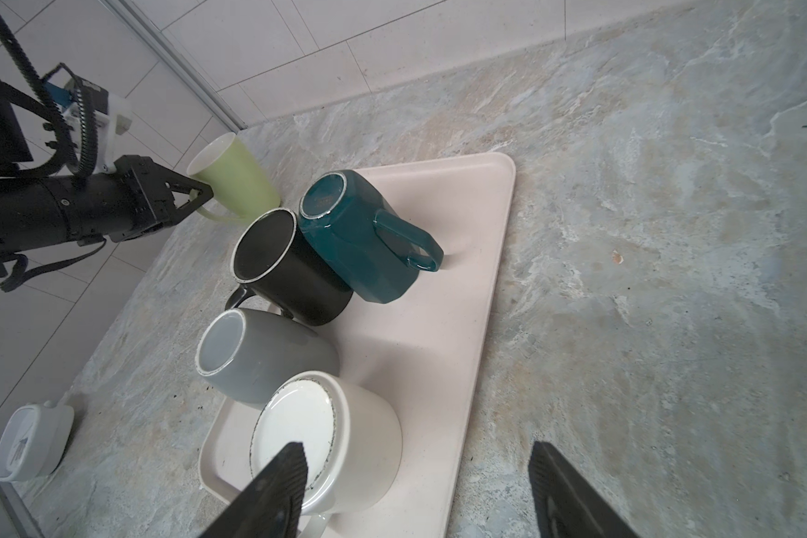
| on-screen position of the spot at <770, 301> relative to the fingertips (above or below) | above |
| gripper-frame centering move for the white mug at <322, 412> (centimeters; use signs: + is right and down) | -6.4, 7.7 |
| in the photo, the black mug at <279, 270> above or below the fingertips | above |
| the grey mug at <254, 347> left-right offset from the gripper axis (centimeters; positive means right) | -13.0 |
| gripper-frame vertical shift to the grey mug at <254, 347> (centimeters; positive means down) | 6.7 |
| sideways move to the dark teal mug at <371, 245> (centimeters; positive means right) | -4.2 |
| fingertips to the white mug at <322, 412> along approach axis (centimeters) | 8.4 |
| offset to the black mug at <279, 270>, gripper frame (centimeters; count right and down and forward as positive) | -12.6, 3.1, 19.0 |
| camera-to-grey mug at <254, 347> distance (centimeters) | 24.5 |
